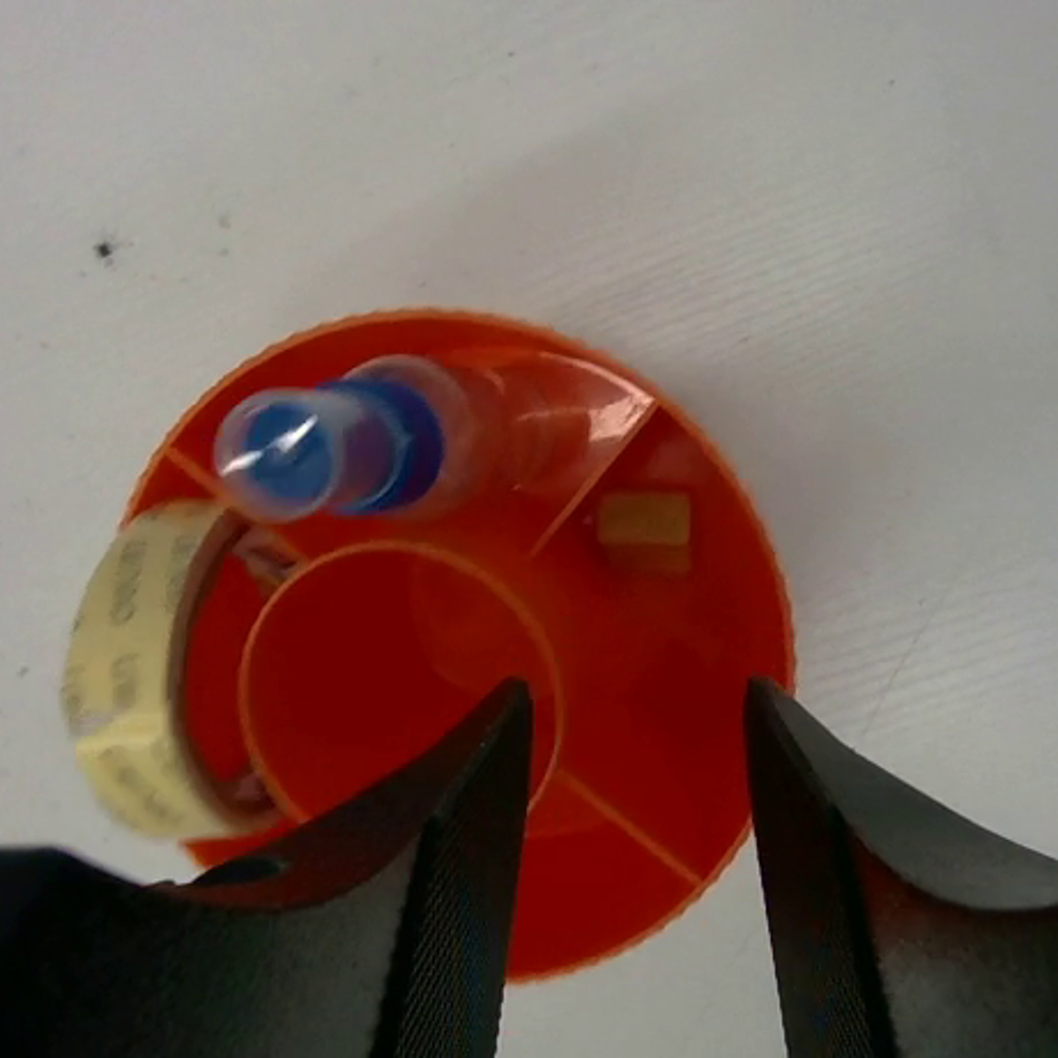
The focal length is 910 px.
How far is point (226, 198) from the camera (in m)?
0.27
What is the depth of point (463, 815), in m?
0.10
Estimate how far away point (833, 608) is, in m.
0.28
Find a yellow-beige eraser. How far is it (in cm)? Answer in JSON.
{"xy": [129, 633], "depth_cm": 16.1}
